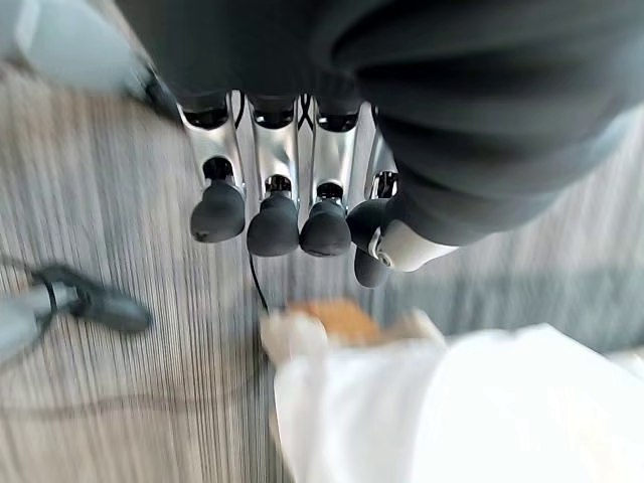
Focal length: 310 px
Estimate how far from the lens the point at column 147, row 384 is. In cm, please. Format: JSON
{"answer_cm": 69.1}

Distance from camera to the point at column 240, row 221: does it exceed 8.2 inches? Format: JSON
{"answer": false}

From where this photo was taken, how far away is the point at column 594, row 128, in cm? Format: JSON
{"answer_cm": 5.3}

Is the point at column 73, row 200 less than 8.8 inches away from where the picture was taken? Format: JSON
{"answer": false}

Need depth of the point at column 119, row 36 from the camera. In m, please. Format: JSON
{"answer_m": 0.407}

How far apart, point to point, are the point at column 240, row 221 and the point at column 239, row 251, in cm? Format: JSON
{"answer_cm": 54.1}

